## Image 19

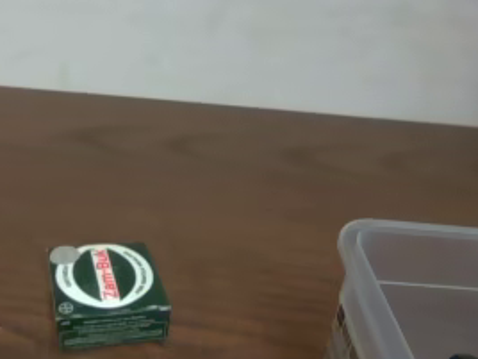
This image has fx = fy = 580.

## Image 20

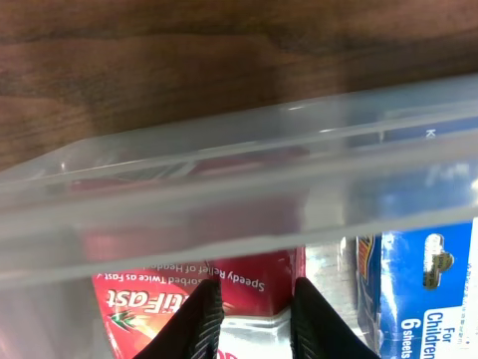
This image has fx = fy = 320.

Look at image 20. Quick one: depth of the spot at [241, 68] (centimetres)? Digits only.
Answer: 11.5
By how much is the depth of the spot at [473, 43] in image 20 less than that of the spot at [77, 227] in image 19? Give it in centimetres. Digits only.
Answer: 29.2
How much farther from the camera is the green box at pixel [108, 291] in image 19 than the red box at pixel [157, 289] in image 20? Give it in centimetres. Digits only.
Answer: 21.5
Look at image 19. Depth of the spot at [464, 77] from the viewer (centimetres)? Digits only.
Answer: 65.2
